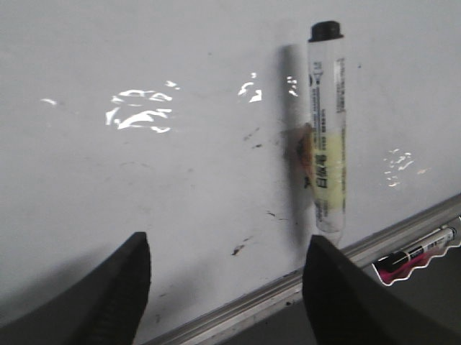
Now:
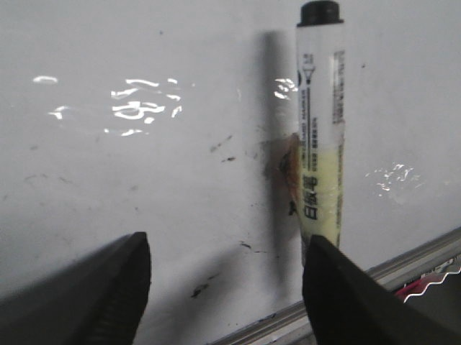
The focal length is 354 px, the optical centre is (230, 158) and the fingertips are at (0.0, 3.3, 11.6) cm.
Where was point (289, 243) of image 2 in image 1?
[305, 212]
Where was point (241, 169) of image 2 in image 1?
[266, 153]
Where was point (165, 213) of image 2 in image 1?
[211, 189]
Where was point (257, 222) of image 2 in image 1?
[280, 195]
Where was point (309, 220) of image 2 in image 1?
[320, 188]
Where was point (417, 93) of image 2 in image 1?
[405, 85]
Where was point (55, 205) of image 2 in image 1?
[139, 184]
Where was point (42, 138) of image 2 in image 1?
[131, 135]
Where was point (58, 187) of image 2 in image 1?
[141, 170]
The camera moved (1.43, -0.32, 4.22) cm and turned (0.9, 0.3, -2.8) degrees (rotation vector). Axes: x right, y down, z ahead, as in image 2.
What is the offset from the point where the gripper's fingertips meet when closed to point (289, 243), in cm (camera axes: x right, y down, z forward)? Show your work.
In image 1: (305, 212)
Lens distortion: small
Without the rotation = (305, 212) rotated by (-0.9, -0.3, 2.8) degrees = (300, 221)
Parallax in y = 221 - 243 = -22 px
Pixels from centre = 221 - 158 = 63 px
Depth = (focal length × move down - pixels from centre × move ahead) / parallax = (354 × (-0.32) - 63 × 4.22) / (-22) = (-113.28 - 265.86) / (-22) = -379.14 / (-22) = 17.2 cm
Right of the camera = (x - centre x) × depth / focal length = (289 - 230) × 17.2 / 354 = 2.9 cm
Down from the camera = (y - centre y) × depth / focal length = (243 - 158) × 17.2 / 354 = 4.1 cm
From the fingertips = (right, down, depth) - fingertips = (2.9, 4.1, 17.2) - (0.0, 3.3, 11.6) = (2.9, 0.8, 5.6) cm
If I closed now, would that point be between the fingertips? no
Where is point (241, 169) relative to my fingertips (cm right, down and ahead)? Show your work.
In image 1: (266, 153)
Lens distortion: small
Without the rotation = (266, 153) rotated by (-0.9, -0.3, 2.8) degrees = (264, 160)
Parallax in x = 264 - 241 = 23 px
Pixels from centre = 264 - 230 = 34 px
Depth = (focal length × move right - pixels from centre × move ahead) / parallax = (354 × 1.43 - 34 × 4.22) / 23 = (506.22 - 143.48) / 23 = 362.74 / 23 = 15.8 cm
Right of the camera = (x - centre x) × depth / focal length = (241 - 230) × 15.8 / 354 = 0.5 cm
Down from the camera = (y - centre y) × depth / focal length = (169 - 158) × 15.8 / 354 = 0.5 cm
From the fingertips = (right, down, depth) - fingertips = (0.5, 0.5, 15.8) - (0.0, 3.3, 11.6) = (0.5, -2.8, 4.2) cm
If I closed now, would that point be between the fingertips? no
